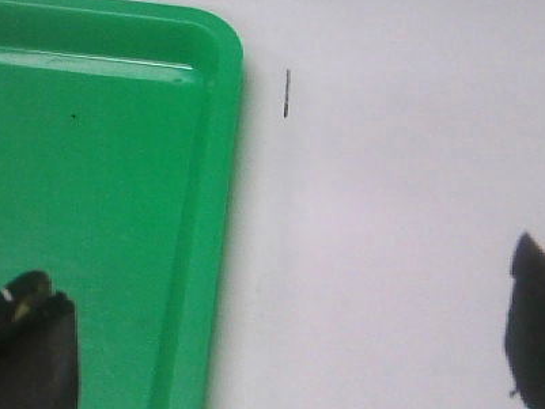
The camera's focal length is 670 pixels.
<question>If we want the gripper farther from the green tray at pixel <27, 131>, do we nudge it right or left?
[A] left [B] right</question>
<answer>[B] right</answer>
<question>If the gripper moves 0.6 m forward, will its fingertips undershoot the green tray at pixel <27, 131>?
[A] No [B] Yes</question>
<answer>[A] No</answer>
